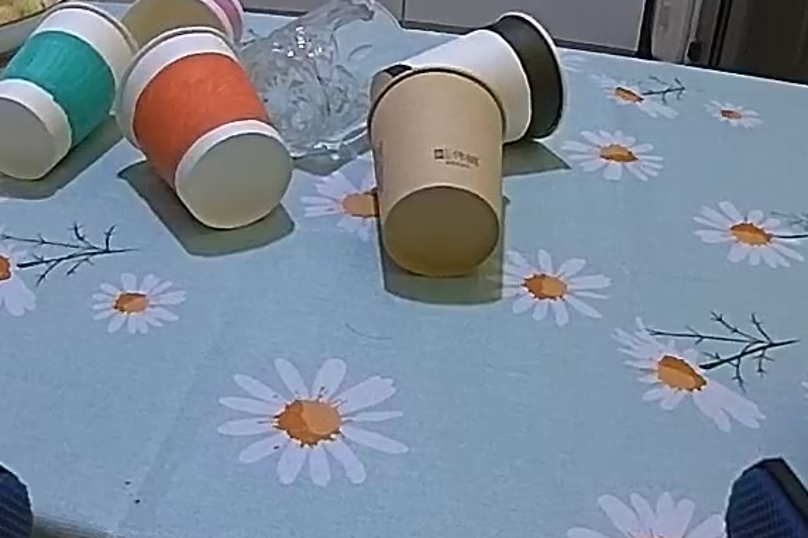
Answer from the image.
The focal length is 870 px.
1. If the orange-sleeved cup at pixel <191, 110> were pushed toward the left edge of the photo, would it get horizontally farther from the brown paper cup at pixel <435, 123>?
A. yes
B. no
A. yes
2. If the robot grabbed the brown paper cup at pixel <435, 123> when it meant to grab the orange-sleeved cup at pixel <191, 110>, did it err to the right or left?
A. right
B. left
A. right
